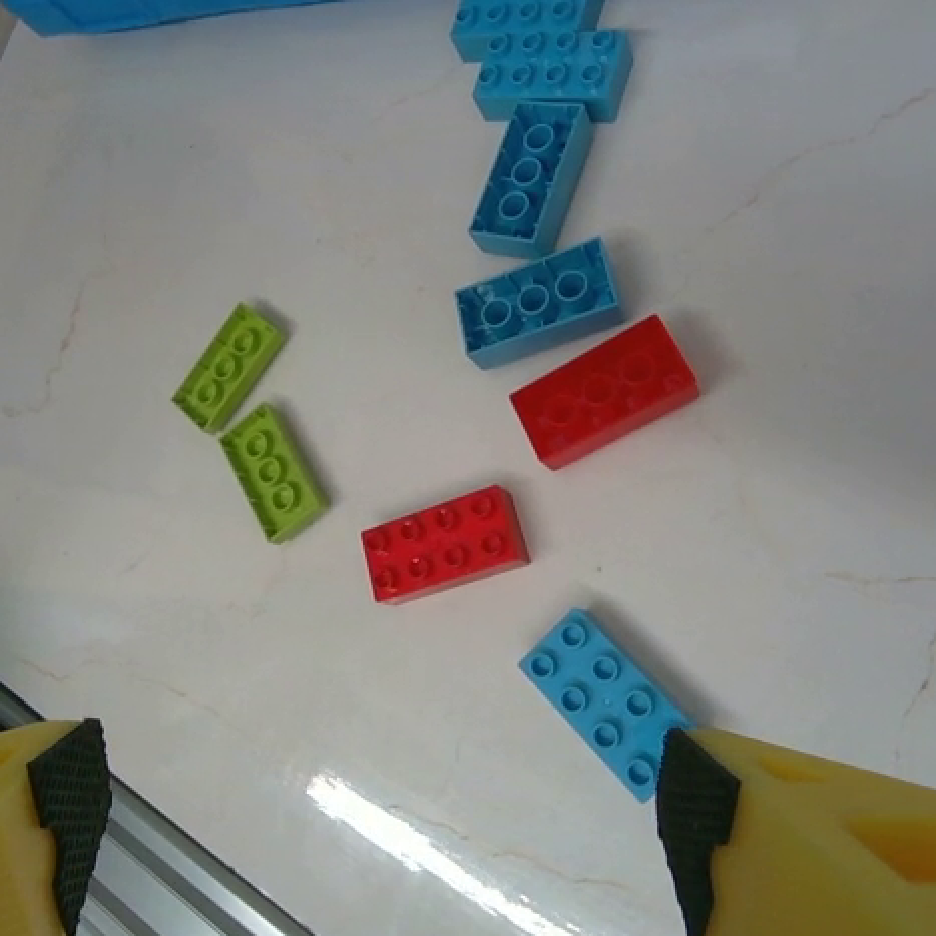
Was the camera aimed too far left to have the green brick at [219, 381] centred?
Answer: No.
If the green brick at [219, 381] were pushed sideways until it fit snugly against the blue brick at [584, 69], which way would it travel in the photo, left or right?
Answer: Right.
Say someone nudges the blue lego at [610, 702] straight toward the middle of the picture. Would it slide right or left?
Answer: Left.
With y measured upward from the image's bottom edge, is the y of the red lego at [632, 379] greater than the y of the blue lego at [610, 702]?
Answer: Yes.
From the wrist camera's view, which side of the red lego at [632, 379] faces away from the gripper: left or right?
Answer: Right.
Does hugging the left side of the frame give less or more clearance from the blue lego at [610, 702] than hugging the right side?
Answer: More.
